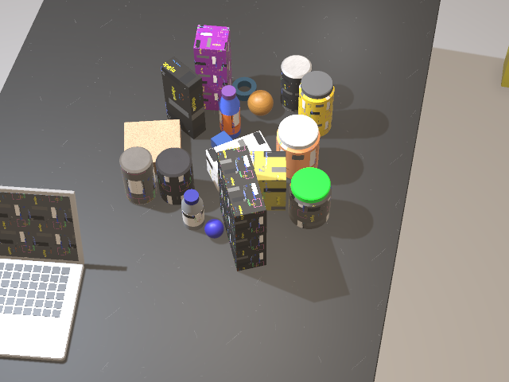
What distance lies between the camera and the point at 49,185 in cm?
218.3

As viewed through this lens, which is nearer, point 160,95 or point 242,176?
point 242,176

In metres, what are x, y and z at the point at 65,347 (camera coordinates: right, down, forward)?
(-0.359, 0.297, 1.961)

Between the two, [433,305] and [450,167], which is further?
[450,167]

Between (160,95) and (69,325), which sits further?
(160,95)

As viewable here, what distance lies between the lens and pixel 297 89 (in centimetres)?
221.8

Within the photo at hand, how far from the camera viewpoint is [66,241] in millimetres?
2021

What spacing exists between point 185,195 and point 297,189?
0.223 meters

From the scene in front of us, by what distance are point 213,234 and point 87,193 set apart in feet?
0.967

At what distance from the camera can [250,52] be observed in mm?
2385

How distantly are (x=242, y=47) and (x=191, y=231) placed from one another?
51.1cm

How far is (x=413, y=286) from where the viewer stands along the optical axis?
9.890 ft

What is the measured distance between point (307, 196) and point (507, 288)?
3.932ft

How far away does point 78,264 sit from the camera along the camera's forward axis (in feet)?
6.762

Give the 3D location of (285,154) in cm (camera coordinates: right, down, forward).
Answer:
(6.4, -7.3, 208.4)

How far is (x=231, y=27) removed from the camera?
2.430 m

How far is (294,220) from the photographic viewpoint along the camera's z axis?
6.914 feet
